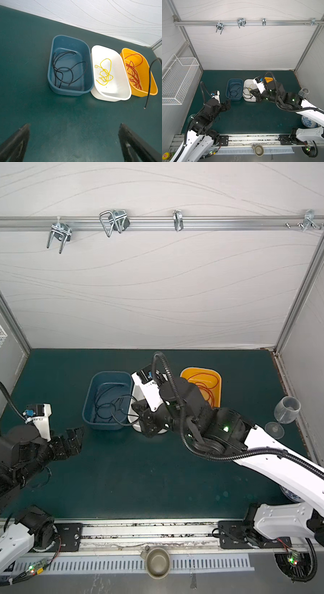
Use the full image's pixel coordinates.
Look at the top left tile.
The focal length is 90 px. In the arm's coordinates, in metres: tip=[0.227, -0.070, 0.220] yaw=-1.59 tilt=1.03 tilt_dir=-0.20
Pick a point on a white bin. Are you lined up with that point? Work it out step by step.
White bin: at (111, 98)
Spot straight below the gripper: (51, 134)
Gap right in the picture ≈ 0.187 m
Gap up in the picture ≈ 0.100 m
Picture right, in the arm's axes = (cos(yaw), sin(yaw)) = (cos(-1.59), sin(-1.59)) = (-0.019, -1.000)
Picture up, in the arm's axes = (-sin(yaw), cos(yaw)) = (1.000, -0.019)
Move = gap right × picture right + gap up × picture up = 0.187 × (-0.019, -1.000) + 0.100 × (1.000, -0.019) = (0.096, -0.189) m
New position = tip + move = (0.227, -0.070) + (0.096, -0.189) = (0.323, -0.259) m
Distance to move = √(0.096² + (-0.189)²) = 0.212 m
Lined up (within 0.02 m)? 0.212 ≥ 0.02, so no
